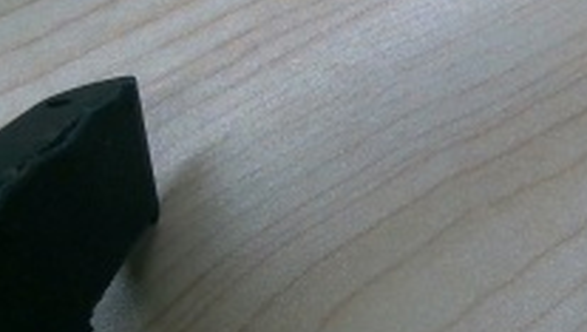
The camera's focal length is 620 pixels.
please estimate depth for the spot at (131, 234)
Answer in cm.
9 cm

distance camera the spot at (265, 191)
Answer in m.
0.10 m

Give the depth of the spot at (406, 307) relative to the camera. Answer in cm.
9 cm

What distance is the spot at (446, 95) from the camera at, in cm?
10 cm

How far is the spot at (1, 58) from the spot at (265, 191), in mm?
54 mm

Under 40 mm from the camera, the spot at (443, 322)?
no

